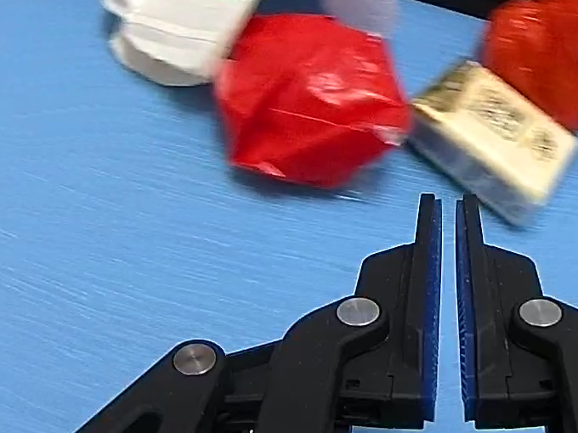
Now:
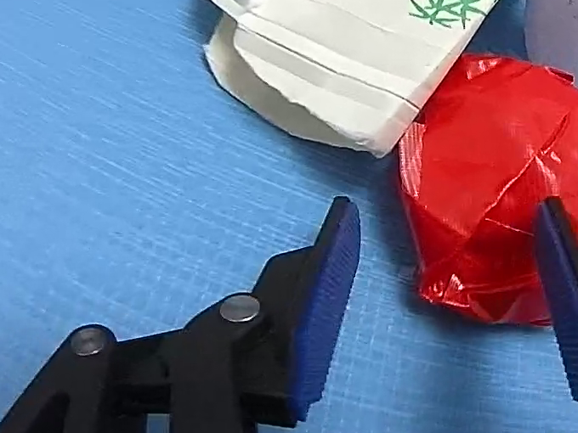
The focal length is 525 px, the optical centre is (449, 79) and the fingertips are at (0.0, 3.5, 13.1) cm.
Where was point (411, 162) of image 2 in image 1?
[223, 81]
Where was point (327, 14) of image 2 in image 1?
[174, 4]
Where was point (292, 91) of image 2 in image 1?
[155, 52]
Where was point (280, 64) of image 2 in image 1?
[149, 38]
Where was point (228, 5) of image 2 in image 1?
[119, 10]
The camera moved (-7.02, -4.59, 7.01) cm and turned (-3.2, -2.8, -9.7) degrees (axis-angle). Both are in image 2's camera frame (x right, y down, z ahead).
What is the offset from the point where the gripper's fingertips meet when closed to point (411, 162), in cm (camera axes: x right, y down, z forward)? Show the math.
Same point in image 1: (223, 81)
Lens distortion: too large to triangulate
Estimated depth: about 13.3 cm
Right of the camera = (x - centre x) * depth / focal length = (411 - 449) * 13.3 / 525 = -1.0 cm
Down from the camera = (y - centre y) * depth / focal length = (162 - 79) * 13.3 / 525 = 2.1 cm
From the fingertips = (right, down, depth) - fingertips = (-1.0, 2.1, 13.3) - (0.0, 3.5, 13.1) = (-1.0, -1.4, 0.2) cm
Between the fingers? maybe
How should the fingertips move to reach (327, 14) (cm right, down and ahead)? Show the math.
Same point in image 1: (174, 4)
Lens distortion: too large to triangulate
Estimated depth: about 13.9 cm
Right of the camera = (x - centre x) * depth / focal length = (327 - 449) * 13.9 / 525 = -3.2 cm
Down from the camera = (y - centre y) * depth / focal length = (14 - 79) * 13.9 / 525 = -1.7 cm
From the fingertips = (right, down, depth) - fingertips = (-3.2, -1.7, 13.9) - (0.0, 3.5, 13.1) = (-3.2, -5.2, 0.8) cm
Between the fingers? no
